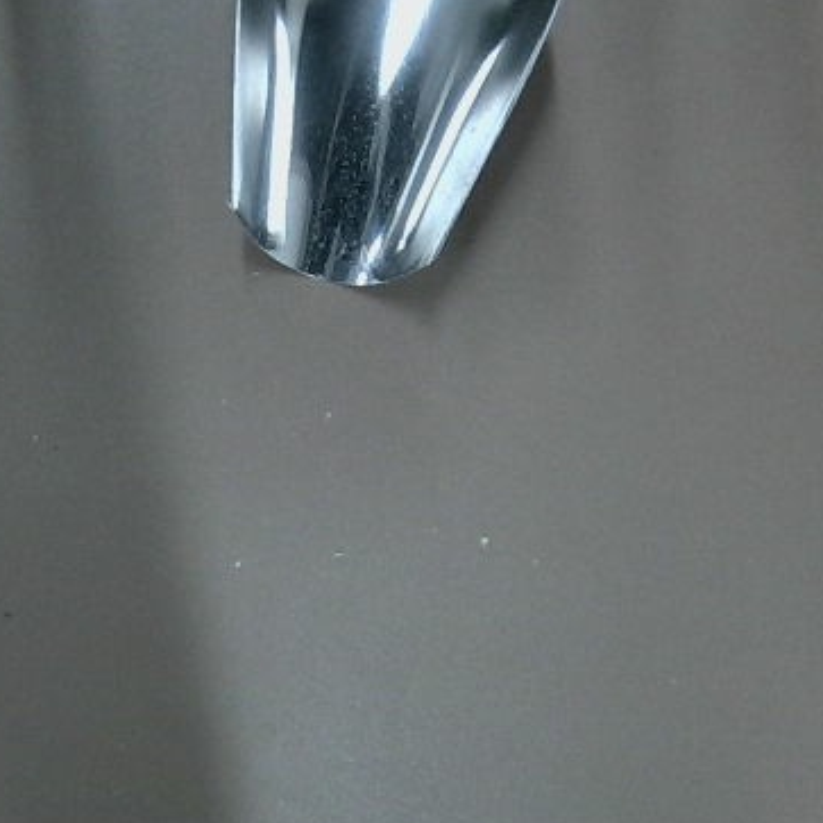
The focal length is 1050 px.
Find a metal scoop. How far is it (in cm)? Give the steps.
Location: (393, 23)
Opposite edges: (234, 91), (515, 98)
Apparent span = √((515 - 234)² + (98 - 91)²) = 281 px
Actual span ≈ 8.7 cm
Distance = focal length · actual span / apparent span = 1050 · 8.7 / 281 = 32.5 cm
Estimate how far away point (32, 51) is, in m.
0.35
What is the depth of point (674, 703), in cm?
36.3
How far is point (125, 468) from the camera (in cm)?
36.1
